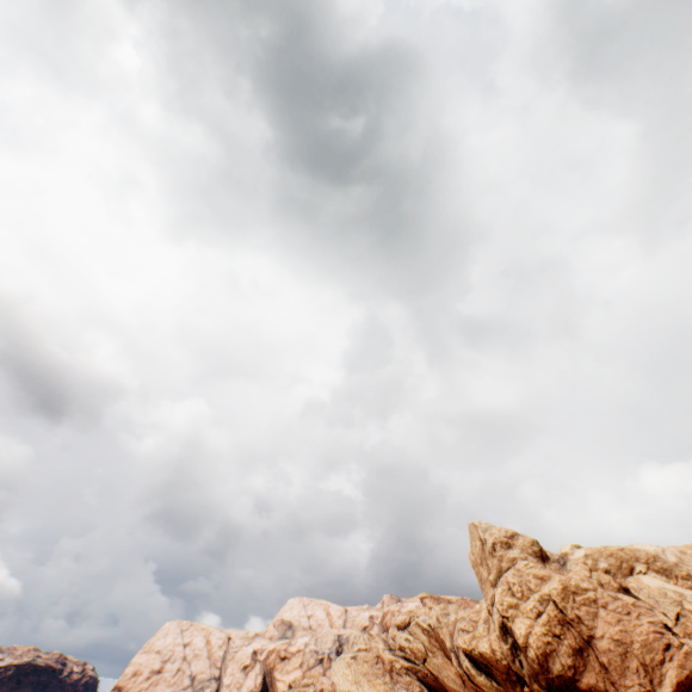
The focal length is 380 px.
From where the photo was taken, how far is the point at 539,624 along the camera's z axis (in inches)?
1909

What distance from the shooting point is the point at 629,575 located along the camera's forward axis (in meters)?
57.0

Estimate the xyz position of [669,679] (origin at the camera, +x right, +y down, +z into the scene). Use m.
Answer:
(36.37, 37.53, 40.88)

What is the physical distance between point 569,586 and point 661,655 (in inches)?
409

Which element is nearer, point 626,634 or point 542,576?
point 626,634

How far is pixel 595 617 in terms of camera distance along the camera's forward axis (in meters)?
46.7

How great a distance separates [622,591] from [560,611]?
1330 centimetres

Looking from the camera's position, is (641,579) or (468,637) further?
(468,637)

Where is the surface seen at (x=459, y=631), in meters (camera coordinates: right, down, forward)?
(21.82, 54.36, 70.55)

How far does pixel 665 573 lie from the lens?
56694mm

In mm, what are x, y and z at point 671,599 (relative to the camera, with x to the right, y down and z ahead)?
(44959, 35226, 50482)

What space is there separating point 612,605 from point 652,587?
10.1m

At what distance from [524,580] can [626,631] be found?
42.0 ft

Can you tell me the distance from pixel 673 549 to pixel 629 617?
2451 cm

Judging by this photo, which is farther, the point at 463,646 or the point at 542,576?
the point at 463,646

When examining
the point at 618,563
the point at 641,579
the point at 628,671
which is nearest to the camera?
the point at 628,671

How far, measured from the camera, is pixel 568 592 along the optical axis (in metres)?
49.1

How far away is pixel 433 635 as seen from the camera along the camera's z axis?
78.3 metres

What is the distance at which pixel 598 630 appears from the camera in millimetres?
45653

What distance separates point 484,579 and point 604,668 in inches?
960

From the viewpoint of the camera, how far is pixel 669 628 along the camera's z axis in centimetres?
4588

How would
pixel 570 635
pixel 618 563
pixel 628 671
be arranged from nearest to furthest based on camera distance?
pixel 628 671 → pixel 570 635 → pixel 618 563

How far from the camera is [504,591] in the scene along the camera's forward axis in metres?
54.8
